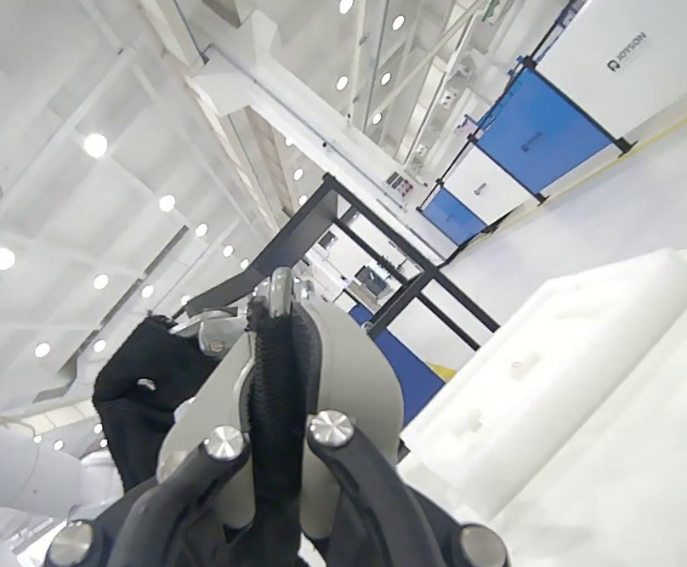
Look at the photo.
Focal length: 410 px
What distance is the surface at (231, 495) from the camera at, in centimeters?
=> 8.1 centimeters.
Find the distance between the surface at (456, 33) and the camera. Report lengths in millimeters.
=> 6076 millimeters.
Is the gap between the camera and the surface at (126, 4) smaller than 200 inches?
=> Yes.
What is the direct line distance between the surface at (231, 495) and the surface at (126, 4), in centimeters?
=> 402.8 centimeters.
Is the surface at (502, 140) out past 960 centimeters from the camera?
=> No.
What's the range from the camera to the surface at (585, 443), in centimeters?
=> 34.7 centimeters.
